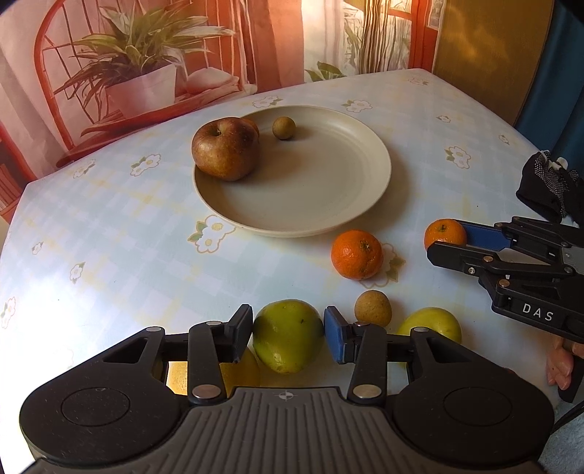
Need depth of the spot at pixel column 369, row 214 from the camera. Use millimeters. 244 millimeters.
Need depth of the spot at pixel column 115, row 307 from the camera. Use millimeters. 207 millimeters.
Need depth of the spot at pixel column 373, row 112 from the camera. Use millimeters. 345 millimeters.
